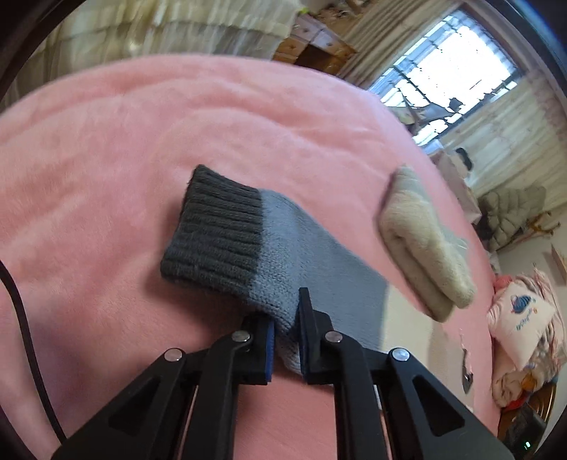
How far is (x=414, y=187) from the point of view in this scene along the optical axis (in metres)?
0.306

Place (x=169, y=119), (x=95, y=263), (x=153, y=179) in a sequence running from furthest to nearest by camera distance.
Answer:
(x=169, y=119), (x=153, y=179), (x=95, y=263)

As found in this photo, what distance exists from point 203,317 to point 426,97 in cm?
261.0

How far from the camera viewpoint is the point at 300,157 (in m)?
0.226

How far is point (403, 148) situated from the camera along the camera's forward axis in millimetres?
618

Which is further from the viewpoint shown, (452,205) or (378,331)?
(452,205)

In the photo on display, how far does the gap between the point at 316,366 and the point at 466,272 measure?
348mm

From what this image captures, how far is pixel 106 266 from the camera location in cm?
9.0

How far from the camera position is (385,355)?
6.6cm

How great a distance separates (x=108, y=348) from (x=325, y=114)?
40.3 cm

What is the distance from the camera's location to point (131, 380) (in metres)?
0.073

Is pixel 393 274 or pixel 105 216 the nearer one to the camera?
pixel 105 216

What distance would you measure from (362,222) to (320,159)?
9.1cm

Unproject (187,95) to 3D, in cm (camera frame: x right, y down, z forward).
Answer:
(-9.5, -14.6, 17.0)

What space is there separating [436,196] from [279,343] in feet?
2.608

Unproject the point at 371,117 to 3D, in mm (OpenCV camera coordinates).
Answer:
(269, -371, 547)

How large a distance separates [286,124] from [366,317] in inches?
9.42

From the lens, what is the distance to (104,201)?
10.0cm

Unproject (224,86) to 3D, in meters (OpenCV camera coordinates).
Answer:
(-0.068, -0.182, 0.206)

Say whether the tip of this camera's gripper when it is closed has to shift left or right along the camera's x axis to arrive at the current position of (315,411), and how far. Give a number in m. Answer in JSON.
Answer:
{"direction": "right", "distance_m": 0.023}

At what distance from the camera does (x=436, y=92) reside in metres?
1.441

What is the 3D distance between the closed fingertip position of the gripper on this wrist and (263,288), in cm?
4.3

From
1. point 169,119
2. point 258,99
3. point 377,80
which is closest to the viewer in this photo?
point 169,119

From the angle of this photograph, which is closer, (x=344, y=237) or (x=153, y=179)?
(x=153, y=179)

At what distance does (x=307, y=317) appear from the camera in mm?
87

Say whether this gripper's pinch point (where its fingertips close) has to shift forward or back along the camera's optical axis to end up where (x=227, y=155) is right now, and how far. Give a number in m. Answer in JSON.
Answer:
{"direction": "forward", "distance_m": 0.037}

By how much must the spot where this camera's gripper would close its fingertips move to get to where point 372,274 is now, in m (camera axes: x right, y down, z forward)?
(0.090, -0.001, 0.072)
